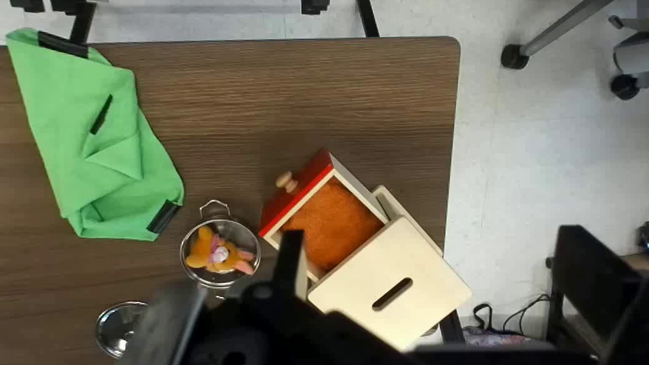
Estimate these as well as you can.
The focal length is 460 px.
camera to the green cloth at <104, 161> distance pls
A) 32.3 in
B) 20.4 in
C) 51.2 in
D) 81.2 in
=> B) 20.4 in
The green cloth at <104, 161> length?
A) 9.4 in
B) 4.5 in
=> A) 9.4 in
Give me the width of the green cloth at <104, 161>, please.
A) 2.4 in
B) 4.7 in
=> B) 4.7 in
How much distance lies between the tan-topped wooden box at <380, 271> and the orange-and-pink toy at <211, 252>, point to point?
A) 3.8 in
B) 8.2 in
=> B) 8.2 in
